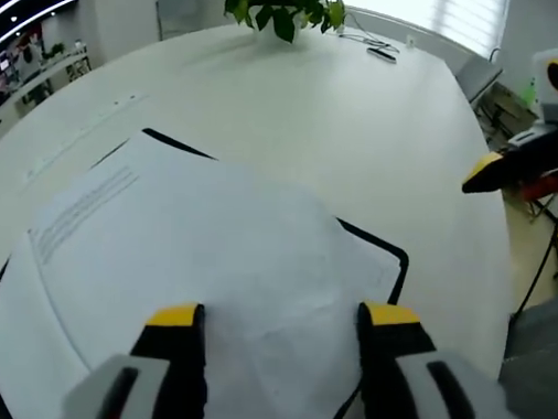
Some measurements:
For this image, is the camera closer to the spot at column 332, row 247 or not, when compared with the spot at column 463, row 227? Answer: Yes.
Estimate the camera's range to the spot at column 438, row 290. Report lengths in cm. Tell me briefly. Answer: Maybe 14.0 centimetres.
Please tell me the depth of the spot at column 170, row 315 as seen from the camera. Report lengths in cm. Tell me briefly. Answer: Roughly 8.1 centimetres.
From the camera, how far is the spot at column 319, row 227? Report lengths in cm. Tell me briefly. Answer: Looks like 16.0 centimetres.
How much larger is the depth of the spot at column 343, row 72 than that of the spot at column 118, row 152? Report lengths in cm. Answer in a sentence. Answer: The spot at column 343, row 72 is 20.7 centimetres farther back.
how far is it the spot at column 118, row 152 to the spot at column 438, row 290
Report lengths in cm. Answer in a sentence. Answer: It's about 33.7 centimetres.
Work out how far the spot at column 343, row 72 is from the spot at column 170, row 315. Report lengths in cm. Tell me briefly. Answer: About 50.9 centimetres.
